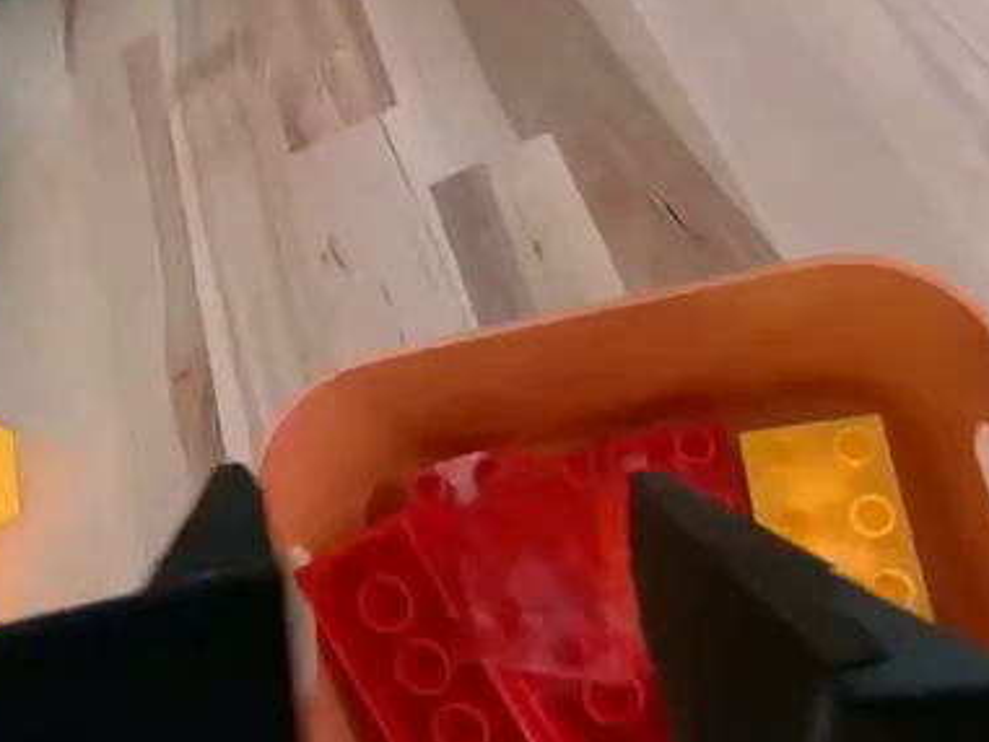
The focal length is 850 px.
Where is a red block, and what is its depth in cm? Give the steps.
Pixel: (398, 639)
Endpoints: (363, 708), (471, 646)
Apparent size = √((471 − 363)² + (708 − 646)²) = 125 px
Real size ≈ 2.7 cm
Depth = focal length × real size ÷ apparent size = 850 × 2.7 ÷ 125 = 18.4 cm
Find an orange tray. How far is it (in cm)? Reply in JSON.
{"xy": [818, 341], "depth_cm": 19.5}
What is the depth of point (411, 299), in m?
0.266
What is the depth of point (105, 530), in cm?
26.3
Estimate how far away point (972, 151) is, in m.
0.235
